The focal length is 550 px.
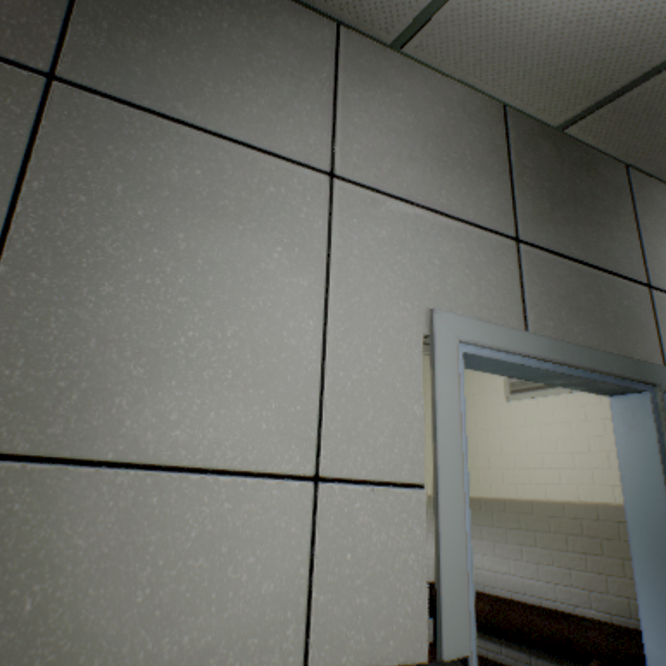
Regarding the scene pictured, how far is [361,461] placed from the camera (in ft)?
5.64

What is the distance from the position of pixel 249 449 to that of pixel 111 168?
34.3 inches

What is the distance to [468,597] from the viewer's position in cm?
178

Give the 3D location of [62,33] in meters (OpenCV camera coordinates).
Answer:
(-0.79, -0.87, 1.48)

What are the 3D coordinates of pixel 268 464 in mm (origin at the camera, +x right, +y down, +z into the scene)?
(-181, 351, 1564)

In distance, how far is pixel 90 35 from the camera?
1526mm

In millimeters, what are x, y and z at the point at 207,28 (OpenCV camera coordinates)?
(-426, -1036, 1746)

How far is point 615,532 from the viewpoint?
11.6 feet

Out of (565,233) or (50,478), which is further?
(565,233)

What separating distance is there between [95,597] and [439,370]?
3.87 ft

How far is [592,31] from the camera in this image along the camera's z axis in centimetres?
206

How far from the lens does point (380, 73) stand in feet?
6.99

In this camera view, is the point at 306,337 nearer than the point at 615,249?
Yes

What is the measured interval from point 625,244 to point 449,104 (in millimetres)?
1186

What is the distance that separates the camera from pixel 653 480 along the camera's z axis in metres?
2.50

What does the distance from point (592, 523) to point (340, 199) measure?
2900 millimetres

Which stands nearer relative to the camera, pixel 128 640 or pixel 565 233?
pixel 128 640

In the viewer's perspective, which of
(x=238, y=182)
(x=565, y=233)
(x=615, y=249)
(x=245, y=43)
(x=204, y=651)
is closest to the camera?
(x=204, y=651)

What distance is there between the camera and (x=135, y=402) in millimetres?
1409

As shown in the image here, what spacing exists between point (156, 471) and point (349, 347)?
69 cm

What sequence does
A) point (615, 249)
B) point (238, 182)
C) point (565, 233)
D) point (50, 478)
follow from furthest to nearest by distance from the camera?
1. point (615, 249)
2. point (565, 233)
3. point (238, 182)
4. point (50, 478)

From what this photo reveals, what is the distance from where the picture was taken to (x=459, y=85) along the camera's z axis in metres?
2.38

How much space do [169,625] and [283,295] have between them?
89 centimetres
